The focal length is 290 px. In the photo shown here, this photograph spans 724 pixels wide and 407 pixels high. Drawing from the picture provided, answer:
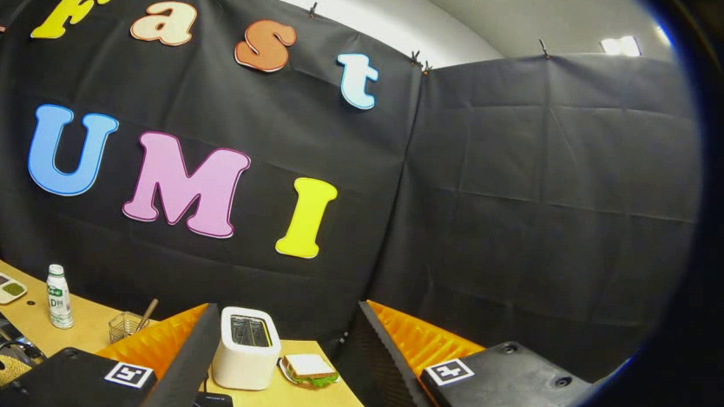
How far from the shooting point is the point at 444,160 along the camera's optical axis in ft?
3.714

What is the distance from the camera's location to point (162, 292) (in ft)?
2.396

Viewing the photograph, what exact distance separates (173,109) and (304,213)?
0.625 m

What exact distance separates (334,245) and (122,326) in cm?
79.4

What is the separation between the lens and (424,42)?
157.6cm

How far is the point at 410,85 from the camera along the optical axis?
50.72 inches

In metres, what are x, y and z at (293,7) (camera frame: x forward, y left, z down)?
(0.963, 0.244, -1.018)

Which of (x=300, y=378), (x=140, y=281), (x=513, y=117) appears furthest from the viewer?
(x=513, y=117)

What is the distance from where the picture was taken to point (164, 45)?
65.7 centimetres

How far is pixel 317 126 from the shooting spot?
1014 millimetres

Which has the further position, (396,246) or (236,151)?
(396,246)

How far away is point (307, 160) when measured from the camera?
0.996 meters

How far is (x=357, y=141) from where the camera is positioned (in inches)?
43.67

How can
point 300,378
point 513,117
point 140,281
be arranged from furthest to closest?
point 513,117 > point 140,281 > point 300,378

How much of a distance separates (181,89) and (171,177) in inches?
13.92

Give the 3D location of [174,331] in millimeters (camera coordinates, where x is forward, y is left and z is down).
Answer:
(96, 80, 71)

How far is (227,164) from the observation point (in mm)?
838

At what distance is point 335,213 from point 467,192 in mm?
515

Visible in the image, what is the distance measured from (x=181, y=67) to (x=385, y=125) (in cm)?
87.5

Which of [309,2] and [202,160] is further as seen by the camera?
[309,2]

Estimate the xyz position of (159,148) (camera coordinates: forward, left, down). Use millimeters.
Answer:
(703, 635, -193)

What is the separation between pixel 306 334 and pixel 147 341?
43.37 inches
